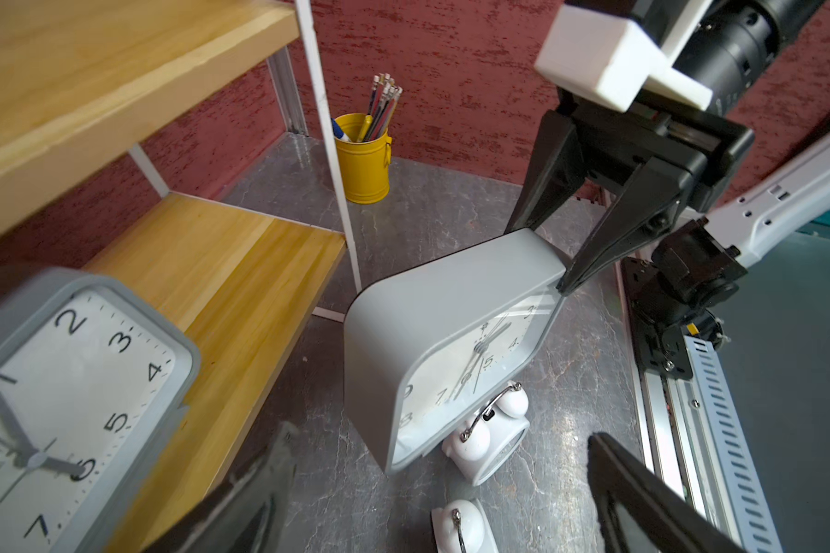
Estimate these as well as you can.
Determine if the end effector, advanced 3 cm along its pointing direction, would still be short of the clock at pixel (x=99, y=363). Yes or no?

yes

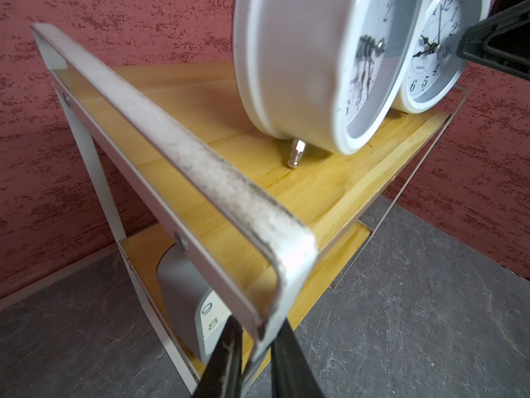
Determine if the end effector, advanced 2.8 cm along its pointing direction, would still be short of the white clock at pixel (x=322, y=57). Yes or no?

no

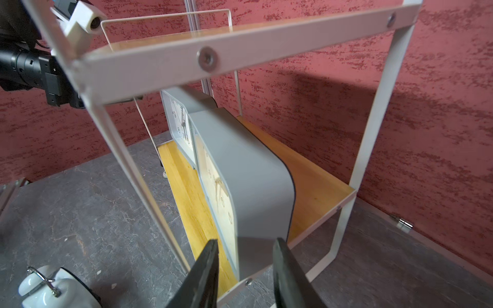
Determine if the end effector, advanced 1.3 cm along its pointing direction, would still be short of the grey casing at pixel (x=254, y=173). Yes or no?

yes

